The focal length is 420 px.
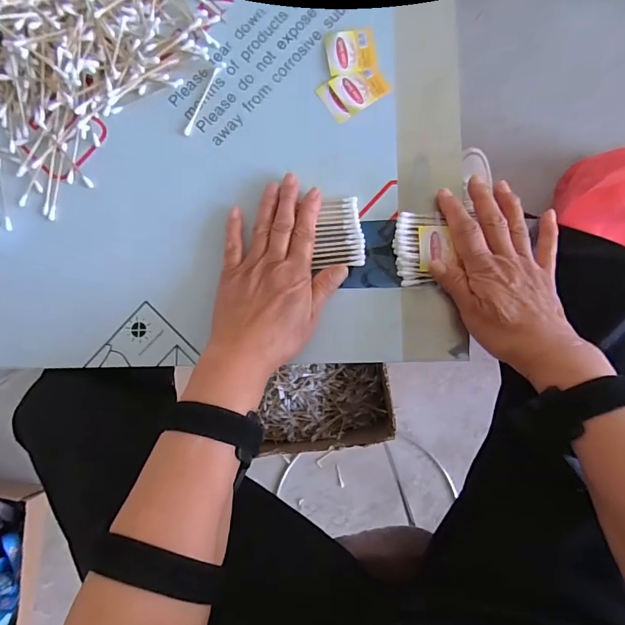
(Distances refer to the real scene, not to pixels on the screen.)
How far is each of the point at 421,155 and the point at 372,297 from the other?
0.435ft

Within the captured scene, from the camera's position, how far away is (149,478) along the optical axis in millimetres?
276

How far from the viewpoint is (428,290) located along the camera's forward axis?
371 millimetres

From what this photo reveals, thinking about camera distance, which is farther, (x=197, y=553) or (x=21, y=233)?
(x=21, y=233)

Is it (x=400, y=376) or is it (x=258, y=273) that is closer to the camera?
(x=258, y=273)

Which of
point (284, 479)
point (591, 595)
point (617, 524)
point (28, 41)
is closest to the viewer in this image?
point (617, 524)

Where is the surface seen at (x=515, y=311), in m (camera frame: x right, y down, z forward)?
(0.151, -0.001, 0.315)

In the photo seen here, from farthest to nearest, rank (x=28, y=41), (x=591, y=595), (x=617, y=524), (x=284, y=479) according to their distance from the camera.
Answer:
(x=284, y=479), (x=28, y=41), (x=591, y=595), (x=617, y=524)

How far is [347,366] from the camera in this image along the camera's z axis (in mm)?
754

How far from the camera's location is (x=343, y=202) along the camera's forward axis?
377 millimetres

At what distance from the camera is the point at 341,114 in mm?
384

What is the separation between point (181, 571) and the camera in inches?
14.28

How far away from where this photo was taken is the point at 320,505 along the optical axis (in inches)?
32.53

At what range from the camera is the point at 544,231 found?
0.367m

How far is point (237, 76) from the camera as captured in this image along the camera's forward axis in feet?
1.290

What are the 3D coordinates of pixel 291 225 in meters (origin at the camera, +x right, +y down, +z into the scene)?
(-0.018, -0.075, 0.365)

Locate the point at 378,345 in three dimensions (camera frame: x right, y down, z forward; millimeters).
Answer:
(59, 30, 376)

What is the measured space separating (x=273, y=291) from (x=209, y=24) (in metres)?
0.260

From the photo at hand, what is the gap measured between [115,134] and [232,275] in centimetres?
18.1

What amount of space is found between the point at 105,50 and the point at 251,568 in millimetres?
484

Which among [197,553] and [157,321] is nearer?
[197,553]

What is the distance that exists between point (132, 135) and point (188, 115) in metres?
0.055

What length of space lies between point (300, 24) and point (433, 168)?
0.183m
